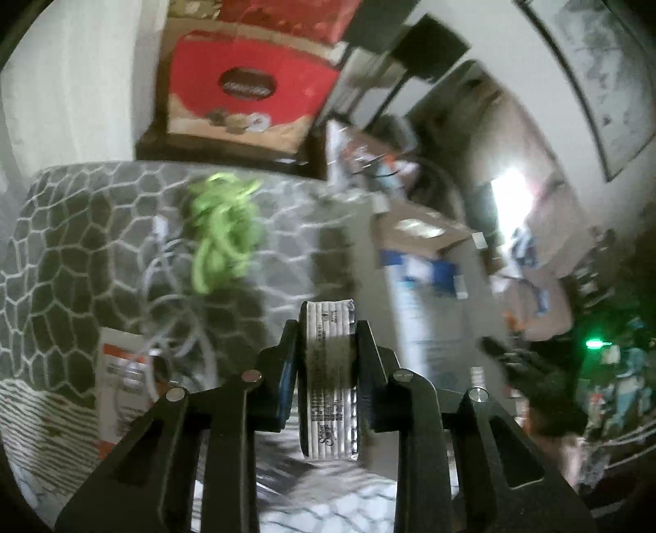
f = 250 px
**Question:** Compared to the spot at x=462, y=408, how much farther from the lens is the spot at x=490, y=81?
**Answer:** roughly 55.8 centimetres

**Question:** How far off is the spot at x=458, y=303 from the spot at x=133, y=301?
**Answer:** roughly 35.8 centimetres

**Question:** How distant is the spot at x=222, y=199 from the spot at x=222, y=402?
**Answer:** roughly 15.1 centimetres

